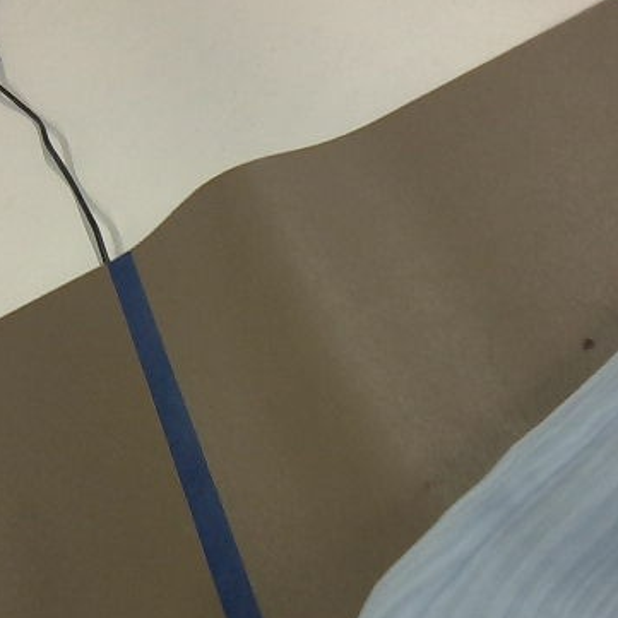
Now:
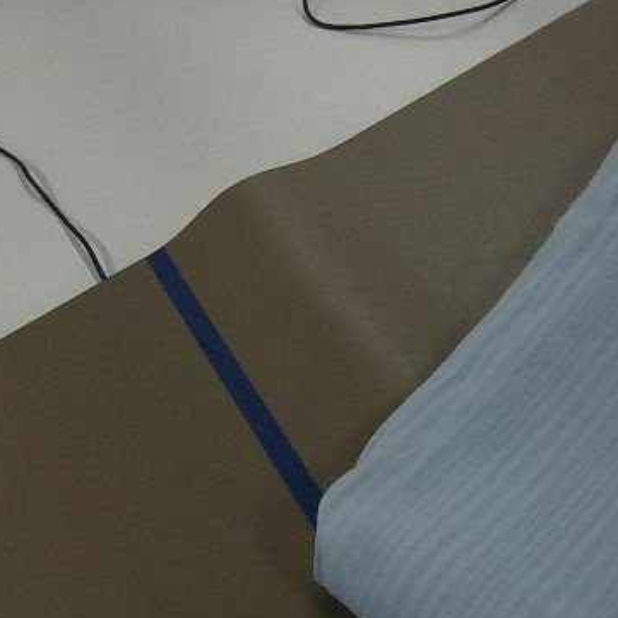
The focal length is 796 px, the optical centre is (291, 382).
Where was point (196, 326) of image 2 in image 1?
[145, 360]
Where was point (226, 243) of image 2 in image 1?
[201, 252]
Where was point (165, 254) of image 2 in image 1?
[130, 259]
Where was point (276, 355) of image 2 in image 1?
[236, 412]
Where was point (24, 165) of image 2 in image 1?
[46, 127]
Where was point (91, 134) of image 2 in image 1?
[122, 94]
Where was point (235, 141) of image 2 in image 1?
[280, 108]
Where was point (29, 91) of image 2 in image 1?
[66, 42]
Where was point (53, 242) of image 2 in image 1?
[63, 220]
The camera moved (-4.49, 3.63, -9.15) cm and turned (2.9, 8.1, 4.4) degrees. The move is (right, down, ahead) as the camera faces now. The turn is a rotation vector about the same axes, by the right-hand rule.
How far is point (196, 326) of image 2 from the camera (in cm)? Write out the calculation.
Match in image 1: (145, 360)
Lens distortion: small
With the camera's turn undone = (145, 360) rotated by (-2.9, -8.1, -4.4) degrees = (25, 416)
Shift in x = 25 - 196 = -171 px
Pixels from centre = 25 - 291 = -266 px
Depth = (focal length × move right - pixels from centre × move ahead) / shift = (796 × (-4.49) - (-266) × (-9.15)) / (-171) = (-3574.04 - 2433.9) / (-171) = -6007.94 / (-171) = 35.1 cm
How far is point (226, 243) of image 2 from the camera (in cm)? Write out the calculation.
Match in image 1: (201, 252)
Lens distortion: small
With the camera's turn undone = (201, 252) rotated by (-2.9, -8.1, -4.4) degrees = (77, 302)
Shift in x = 77 - 226 = -149 px
Pixels from centre = 77 - 291 = -214 px
Depth = (focal length × move right - pixels from centre × move ahead) / shift = (796 × (-4.49) - (-214) × (-9.15)) / (-149) = (-3574.04 - 1958.1) / (-149) = -5532.14 / (-149) = 37.1 cm
